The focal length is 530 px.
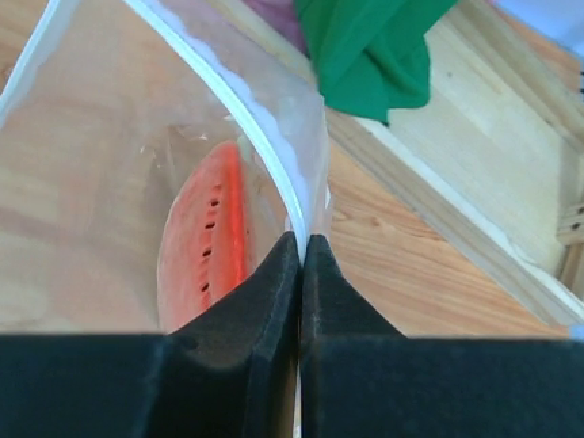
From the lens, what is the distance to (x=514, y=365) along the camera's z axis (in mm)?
32

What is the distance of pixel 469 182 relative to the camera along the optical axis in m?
0.546

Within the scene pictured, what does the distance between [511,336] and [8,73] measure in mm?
529

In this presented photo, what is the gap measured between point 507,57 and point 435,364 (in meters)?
0.626

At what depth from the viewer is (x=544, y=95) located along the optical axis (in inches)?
23.27

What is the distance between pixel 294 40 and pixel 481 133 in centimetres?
24.7

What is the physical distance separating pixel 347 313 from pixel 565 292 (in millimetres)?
492

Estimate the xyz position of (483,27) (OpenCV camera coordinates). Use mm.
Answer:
(215, -214, 564)

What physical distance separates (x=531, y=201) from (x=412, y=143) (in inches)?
6.56

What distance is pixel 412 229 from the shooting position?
1.673 ft

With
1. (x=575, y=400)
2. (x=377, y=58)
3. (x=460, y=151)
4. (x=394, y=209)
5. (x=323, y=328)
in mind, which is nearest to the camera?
(x=575, y=400)

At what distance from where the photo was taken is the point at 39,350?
35 millimetres

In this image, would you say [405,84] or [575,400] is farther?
[405,84]

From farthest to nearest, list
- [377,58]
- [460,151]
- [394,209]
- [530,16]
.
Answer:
[530,16], [460,151], [394,209], [377,58]

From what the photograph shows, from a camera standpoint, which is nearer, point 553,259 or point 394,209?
point 394,209

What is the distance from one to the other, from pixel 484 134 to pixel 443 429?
587mm

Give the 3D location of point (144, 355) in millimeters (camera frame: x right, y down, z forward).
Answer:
(-9, 8, 34)

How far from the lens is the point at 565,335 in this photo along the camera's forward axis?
0.564 meters

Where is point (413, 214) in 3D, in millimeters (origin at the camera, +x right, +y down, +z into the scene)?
(120, -4, 514)

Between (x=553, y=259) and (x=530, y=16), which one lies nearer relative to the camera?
(x=553, y=259)

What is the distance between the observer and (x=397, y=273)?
49.4cm

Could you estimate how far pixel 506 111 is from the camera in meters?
0.591

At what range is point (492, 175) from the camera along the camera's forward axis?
0.561m
